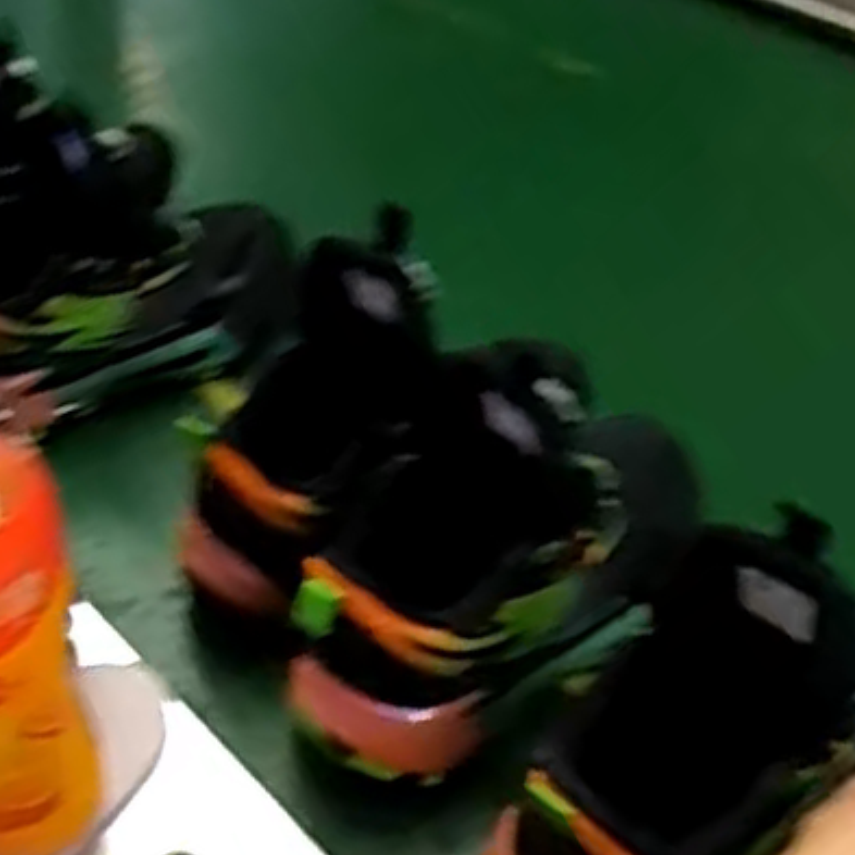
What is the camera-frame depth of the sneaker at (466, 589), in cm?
61.9
